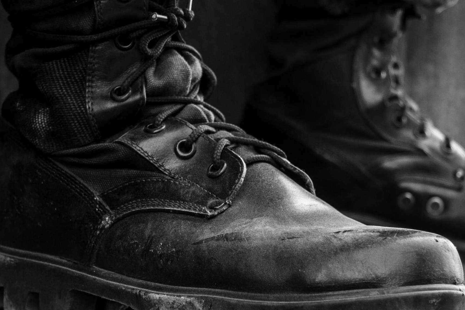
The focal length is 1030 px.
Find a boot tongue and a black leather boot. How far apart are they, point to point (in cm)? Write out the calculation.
Boot tongue: at (180, 84), depth: about 60.4 cm
Black leather boot: at (399, 149), depth: about 77.4 cm
Difference across the image: about 14.9 cm
Depth difference = 77.4 - 60.4 = 17.0 cm
Distance = sqrt(difference across the image^2 + depth difference^2) = sqrt(14.9^2 + 17.0^2) = 22.6 cm
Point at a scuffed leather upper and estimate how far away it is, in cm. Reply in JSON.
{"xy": [197, 221], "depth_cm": 56.4}
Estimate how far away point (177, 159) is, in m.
0.58
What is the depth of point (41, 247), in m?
0.60
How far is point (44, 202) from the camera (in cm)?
59.8
